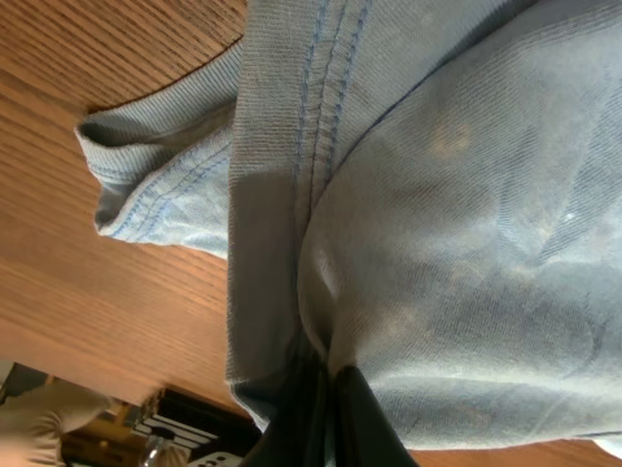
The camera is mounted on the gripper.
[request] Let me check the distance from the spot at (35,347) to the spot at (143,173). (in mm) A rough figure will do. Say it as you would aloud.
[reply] two hundred eighteen millimetres
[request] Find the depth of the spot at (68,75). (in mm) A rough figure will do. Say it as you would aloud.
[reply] one hundred thirty-seven millimetres
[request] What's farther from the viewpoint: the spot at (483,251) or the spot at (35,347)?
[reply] the spot at (35,347)
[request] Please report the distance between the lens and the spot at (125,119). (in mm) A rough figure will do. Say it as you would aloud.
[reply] one hundred forty-three millimetres
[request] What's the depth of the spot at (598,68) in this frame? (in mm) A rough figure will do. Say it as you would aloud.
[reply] ninety-four millimetres
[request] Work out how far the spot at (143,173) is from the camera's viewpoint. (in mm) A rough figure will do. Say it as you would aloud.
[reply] one hundred forty-seven millimetres
